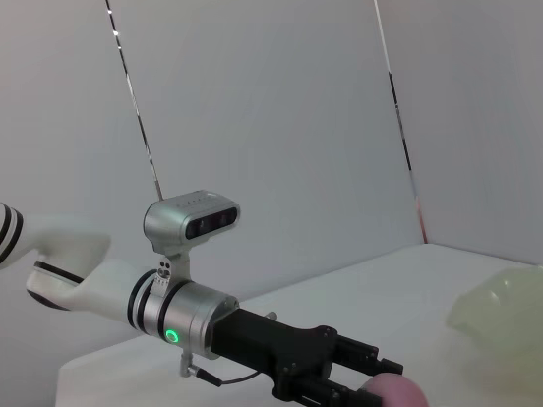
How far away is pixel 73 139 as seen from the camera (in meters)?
0.830

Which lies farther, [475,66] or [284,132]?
[284,132]

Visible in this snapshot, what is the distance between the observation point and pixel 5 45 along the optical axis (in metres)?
0.794

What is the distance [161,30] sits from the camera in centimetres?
84.6

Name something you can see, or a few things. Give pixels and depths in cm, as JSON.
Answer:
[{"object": "peach", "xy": [402, 399], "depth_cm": 40.8}]

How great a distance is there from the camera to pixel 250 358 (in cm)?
46.3

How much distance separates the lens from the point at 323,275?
942 mm

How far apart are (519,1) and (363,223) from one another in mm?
412

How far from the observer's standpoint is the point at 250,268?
91.9cm

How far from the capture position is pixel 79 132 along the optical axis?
831 millimetres

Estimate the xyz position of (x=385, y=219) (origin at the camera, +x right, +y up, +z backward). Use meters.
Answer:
(0.184, -0.026, -0.968)

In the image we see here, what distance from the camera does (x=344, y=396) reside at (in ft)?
1.338

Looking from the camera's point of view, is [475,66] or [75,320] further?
[75,320]

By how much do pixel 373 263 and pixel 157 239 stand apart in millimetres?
526

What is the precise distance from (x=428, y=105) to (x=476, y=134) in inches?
4.19

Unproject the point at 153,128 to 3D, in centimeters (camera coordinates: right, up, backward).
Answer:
(-16.9, 10.9, -85.7)

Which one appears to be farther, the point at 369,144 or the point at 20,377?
the point at 369,144

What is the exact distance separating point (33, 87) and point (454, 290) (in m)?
0.612
